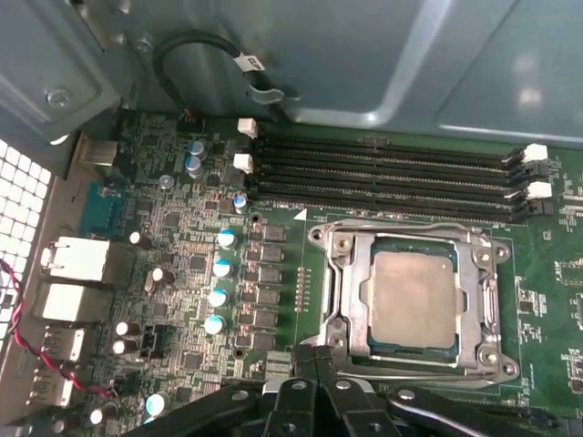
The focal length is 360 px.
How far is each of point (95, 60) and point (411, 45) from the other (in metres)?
0.122

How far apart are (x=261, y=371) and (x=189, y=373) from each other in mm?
33

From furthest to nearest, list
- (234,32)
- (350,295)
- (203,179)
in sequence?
1. (203,179)
2. (350,295)
3. (234,32)

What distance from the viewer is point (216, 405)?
3.83 inches

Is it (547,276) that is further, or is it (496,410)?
(547,276)

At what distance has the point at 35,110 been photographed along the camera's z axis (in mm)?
128

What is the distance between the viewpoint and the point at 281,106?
0.195 meters

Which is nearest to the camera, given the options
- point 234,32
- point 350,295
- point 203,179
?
point 234,32

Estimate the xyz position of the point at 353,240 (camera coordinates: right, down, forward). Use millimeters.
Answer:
(32, 9, 179)

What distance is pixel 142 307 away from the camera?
174mm

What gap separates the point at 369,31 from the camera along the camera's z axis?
142 millimetres

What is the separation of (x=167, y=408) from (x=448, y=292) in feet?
0.455

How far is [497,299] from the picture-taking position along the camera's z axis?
0.172 meters

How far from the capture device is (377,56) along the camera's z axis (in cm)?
15.5

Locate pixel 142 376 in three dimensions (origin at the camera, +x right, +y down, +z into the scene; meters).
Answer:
(-0.067, 0.071, 0.165)

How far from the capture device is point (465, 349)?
6.43 inches

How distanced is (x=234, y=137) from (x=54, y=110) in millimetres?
87

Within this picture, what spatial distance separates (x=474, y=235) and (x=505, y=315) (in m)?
0.041

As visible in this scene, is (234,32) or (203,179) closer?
(234,32)

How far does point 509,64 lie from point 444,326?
4.57 inches

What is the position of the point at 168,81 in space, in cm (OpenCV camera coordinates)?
(-5.6, -6.6, 16.7)

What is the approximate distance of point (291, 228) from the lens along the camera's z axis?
185 mm

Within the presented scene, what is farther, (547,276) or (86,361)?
(547,276)
